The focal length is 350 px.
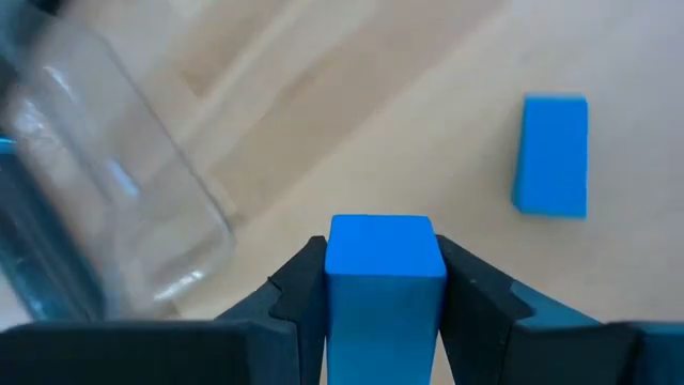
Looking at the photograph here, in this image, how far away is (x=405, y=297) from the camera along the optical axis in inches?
3.35

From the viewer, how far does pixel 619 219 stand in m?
0.19

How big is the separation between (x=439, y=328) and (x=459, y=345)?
1.1 centimetres

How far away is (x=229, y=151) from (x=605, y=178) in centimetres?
24.3

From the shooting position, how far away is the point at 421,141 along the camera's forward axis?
0.712 ft

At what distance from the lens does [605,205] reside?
0.627ft

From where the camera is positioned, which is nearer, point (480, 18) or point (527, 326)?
point (527, 326)

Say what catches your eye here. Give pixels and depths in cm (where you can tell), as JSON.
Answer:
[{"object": "clear tray", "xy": [107, 193]}, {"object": "bright blue block", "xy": [386, 280], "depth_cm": 8.4}]

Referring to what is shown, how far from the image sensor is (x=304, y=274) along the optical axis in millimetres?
78

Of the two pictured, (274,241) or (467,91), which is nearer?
(467,91)

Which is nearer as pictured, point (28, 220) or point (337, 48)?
point (337, 48)

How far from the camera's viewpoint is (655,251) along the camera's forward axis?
0.611ft

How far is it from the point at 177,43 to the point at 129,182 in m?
0.12

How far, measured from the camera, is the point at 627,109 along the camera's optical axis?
0.18 meters

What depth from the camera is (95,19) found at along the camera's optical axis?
28.5 centimetres

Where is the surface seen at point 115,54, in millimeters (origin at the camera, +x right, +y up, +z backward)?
(-189, 117, -282)

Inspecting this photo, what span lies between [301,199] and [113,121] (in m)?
0.18

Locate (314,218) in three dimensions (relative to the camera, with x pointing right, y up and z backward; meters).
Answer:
(-0.021, -0.016, -0.246)
